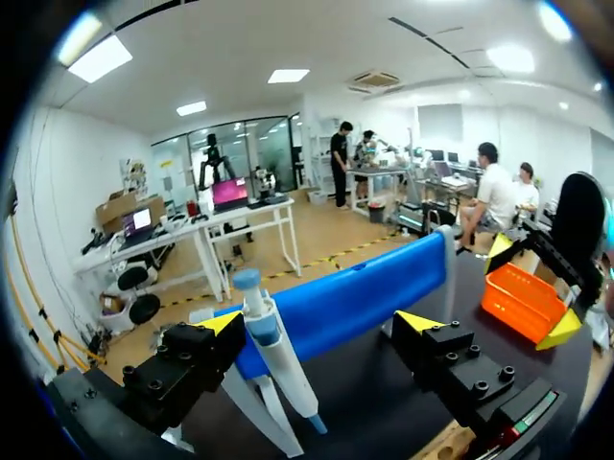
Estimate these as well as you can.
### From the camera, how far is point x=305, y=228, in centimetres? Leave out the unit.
306.3

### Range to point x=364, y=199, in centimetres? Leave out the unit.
387.2

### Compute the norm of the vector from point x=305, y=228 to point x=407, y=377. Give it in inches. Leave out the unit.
111.2

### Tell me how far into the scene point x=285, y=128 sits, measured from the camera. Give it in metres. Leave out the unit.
5.195

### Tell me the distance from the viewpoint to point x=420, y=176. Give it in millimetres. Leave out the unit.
2572

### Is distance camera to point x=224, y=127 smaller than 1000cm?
yep

